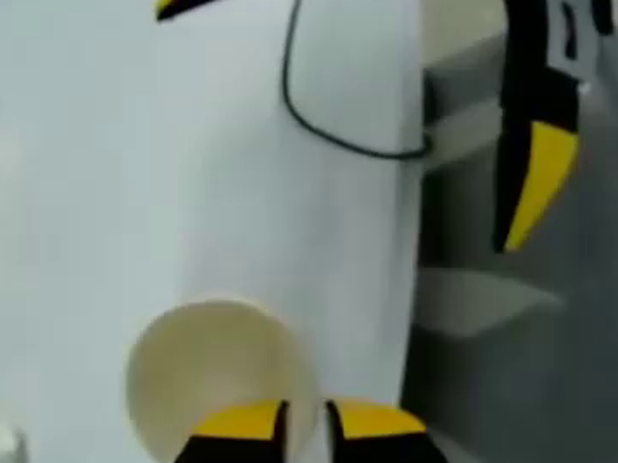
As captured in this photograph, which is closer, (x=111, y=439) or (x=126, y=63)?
(x=111, y=439)

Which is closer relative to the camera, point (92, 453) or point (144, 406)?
point (144, 406)

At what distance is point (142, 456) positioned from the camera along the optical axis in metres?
0.18

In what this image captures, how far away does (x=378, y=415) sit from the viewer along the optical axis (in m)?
0.09

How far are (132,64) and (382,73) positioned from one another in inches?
7.27

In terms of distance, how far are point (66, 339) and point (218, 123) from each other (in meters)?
0.17

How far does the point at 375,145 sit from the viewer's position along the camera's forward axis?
9.76 inches

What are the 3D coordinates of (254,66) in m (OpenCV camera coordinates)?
(-0.037, -0.116, 0.238)

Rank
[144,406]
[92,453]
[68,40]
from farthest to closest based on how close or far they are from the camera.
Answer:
[68,40] → [92,453] → [144,406]

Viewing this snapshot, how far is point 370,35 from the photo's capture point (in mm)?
264

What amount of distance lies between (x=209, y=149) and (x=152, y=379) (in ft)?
0.49

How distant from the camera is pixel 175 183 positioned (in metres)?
0.21

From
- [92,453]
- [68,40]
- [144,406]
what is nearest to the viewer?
[144,406]

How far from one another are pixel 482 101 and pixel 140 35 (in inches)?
10.36

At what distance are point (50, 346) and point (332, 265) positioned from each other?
188 millimetres

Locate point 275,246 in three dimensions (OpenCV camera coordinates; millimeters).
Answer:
(-20, 9, 222)

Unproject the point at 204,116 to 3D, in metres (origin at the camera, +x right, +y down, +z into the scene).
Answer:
(-0.067, -0.075, 0.224)

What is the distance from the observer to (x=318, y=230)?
0.23m

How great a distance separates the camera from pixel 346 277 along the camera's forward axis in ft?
0.75

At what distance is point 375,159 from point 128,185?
6.41 inches

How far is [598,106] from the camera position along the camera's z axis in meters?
0.18

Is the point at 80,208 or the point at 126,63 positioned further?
the point at 126,63

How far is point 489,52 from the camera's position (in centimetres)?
23.5
